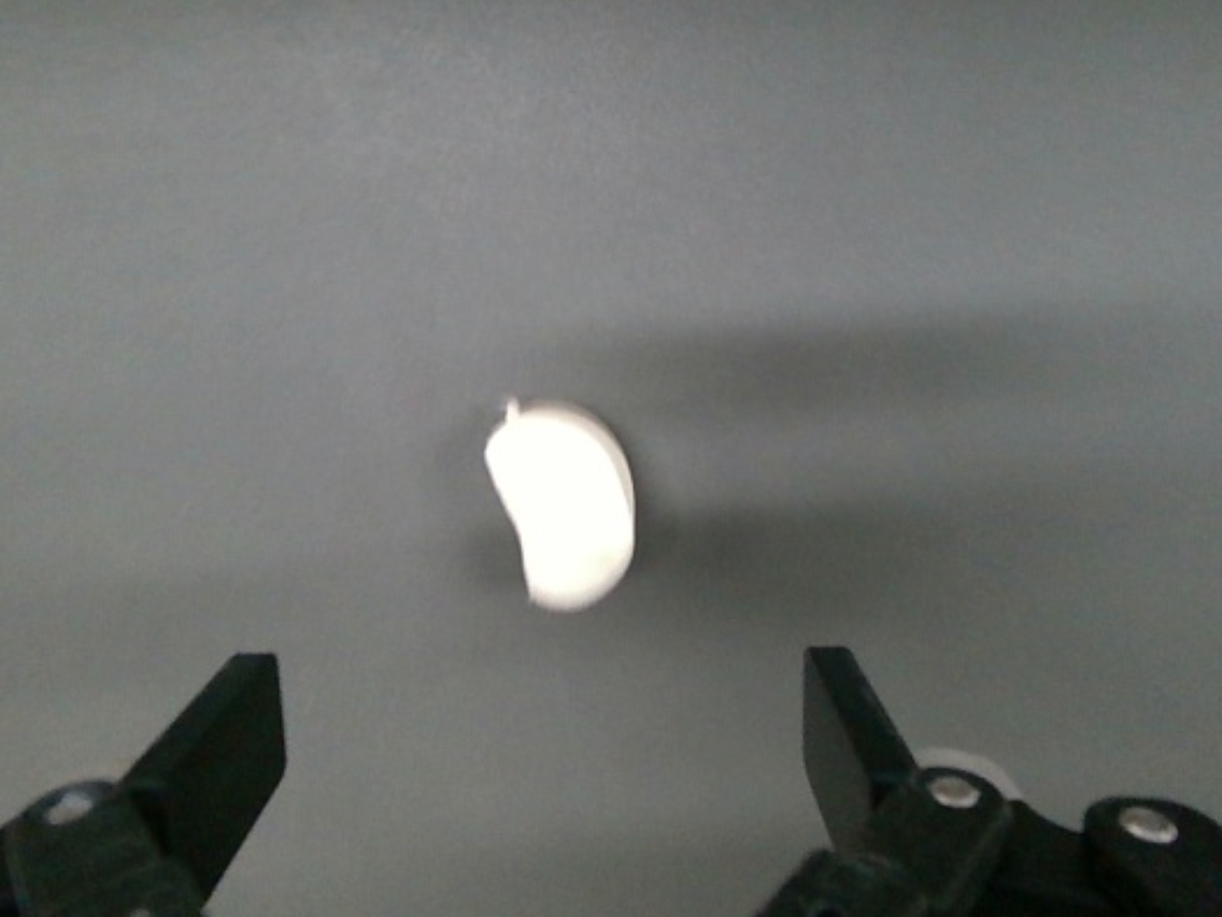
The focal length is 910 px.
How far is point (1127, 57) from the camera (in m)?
0.298
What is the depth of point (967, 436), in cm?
31.9
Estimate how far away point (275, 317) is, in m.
0.317
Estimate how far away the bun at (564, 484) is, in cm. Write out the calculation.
Actual size: about 6.9 cm
Edges: (538, 404), (602, 599)
Apparent size = sqrt((602 - 538)^2 + (599 - 404)^2) = 205 px
Depth = focal length * actual size / apparent size = 910 * 6.9 / 205 = 30.6 cm
